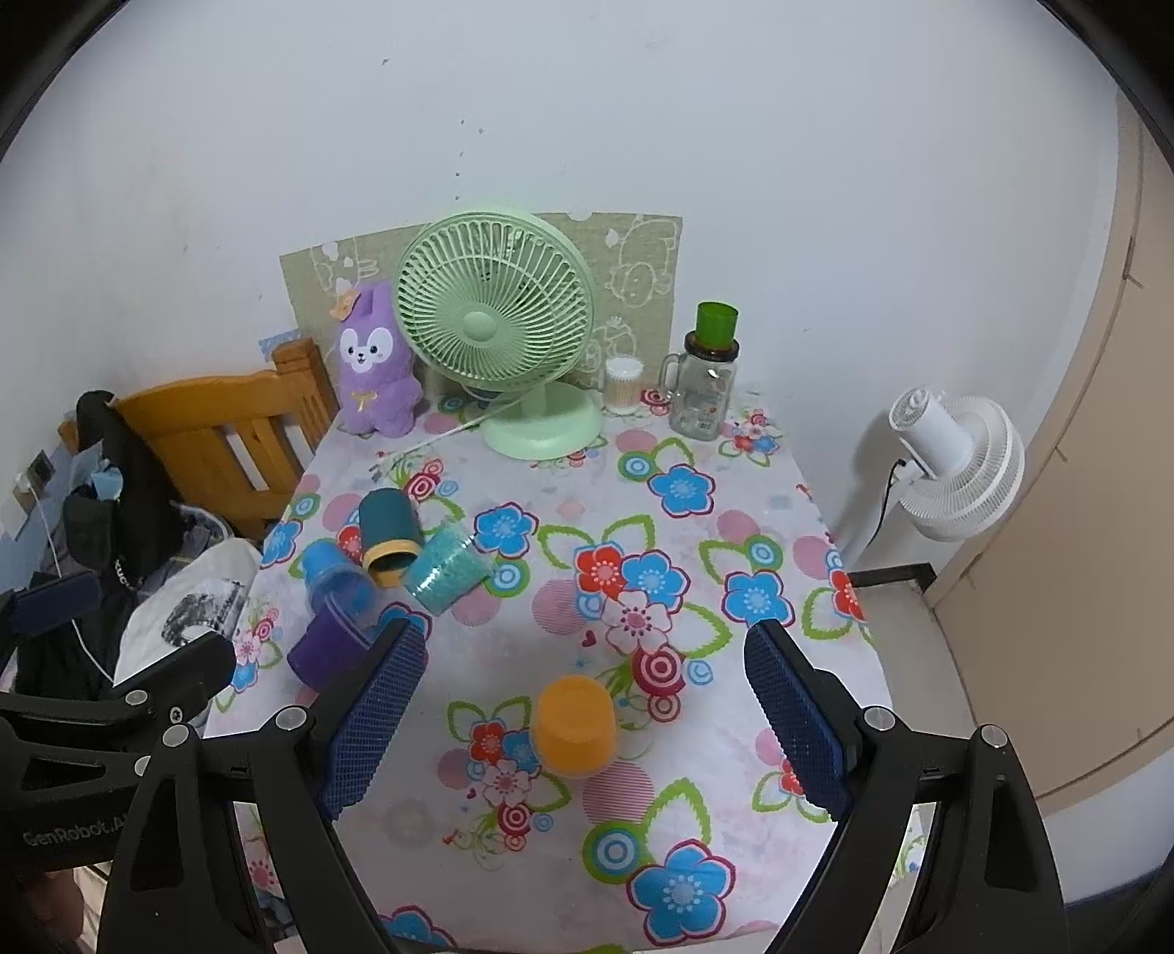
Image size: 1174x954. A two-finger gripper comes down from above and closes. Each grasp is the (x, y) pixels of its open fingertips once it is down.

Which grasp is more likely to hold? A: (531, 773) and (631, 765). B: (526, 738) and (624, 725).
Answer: B

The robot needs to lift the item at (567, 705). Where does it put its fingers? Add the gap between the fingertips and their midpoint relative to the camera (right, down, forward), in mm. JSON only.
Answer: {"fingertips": [[522, 732], [627, 724]], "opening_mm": 80, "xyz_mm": [-6, 171, 311]}

